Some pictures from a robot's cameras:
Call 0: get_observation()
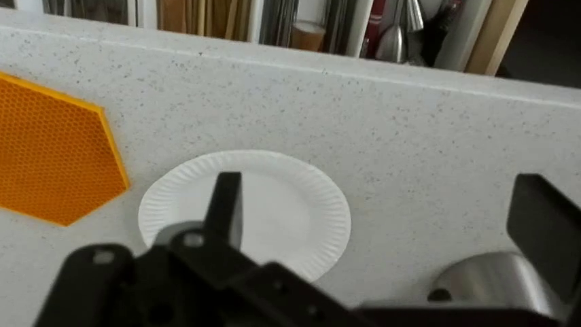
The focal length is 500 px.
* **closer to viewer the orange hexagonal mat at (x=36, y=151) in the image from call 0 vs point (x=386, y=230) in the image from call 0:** the orange hexagonal mat at (x=36, y=151) in the image from call 0
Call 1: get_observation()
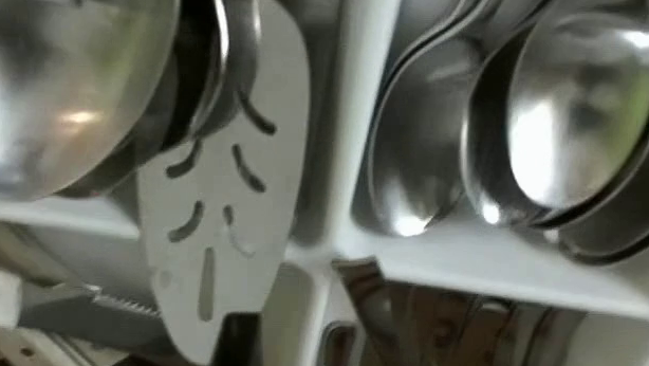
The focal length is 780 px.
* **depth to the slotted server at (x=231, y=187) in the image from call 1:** 22.8 cm
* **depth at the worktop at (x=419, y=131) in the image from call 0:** 48.0 cm
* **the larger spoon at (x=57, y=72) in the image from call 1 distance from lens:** 20.4 cm
